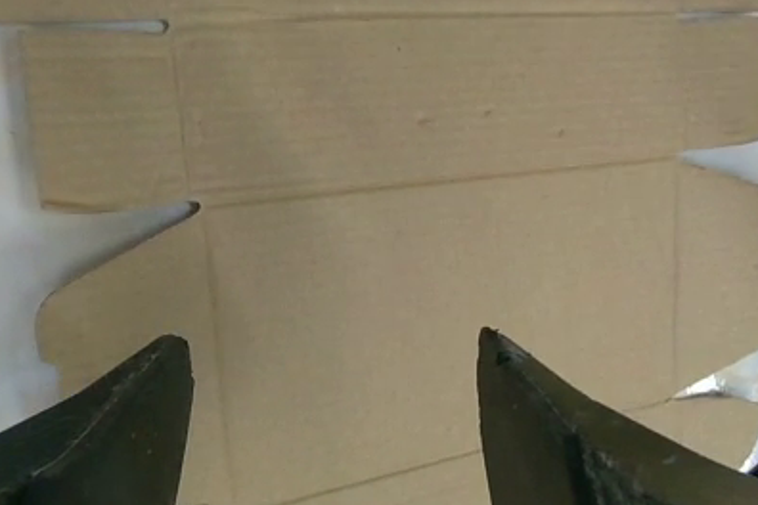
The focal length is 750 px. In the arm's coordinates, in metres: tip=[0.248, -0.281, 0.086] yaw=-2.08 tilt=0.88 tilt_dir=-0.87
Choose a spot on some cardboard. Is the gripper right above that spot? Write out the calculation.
Cardboard: pixel (427, 85)
Spot straight below the gripper: (240, 312)
Gap right in the picture ≈ 0.058 m
Gap up in the picture ≈ 0.066 m
Picture right, in the arm's axes = (cos(yaw), sin(yaw)) = (cos(-2.08), sin(-2.08)) = (-0.487, -0.873)
Picture up, in the arm's axes = (-sin(yaw), cos(yaw)) = (0.873, -0.487)
Move = gap right * picture right + gap up * picture up = 0.058 * (-0.487, -0.873) + 0.066 * (0.873, -0.487) = (0.029, -0.083) m
New position = tip + move = (0.248, -0.281) + (0.029, -0.083) = (0.277, -0.364) m
Length of the move = sqrt(0.029^2 + (-0.083)^2) = 0.088 m
Lined up (within 0.02 m)? 0.088 >= 0.02, so no
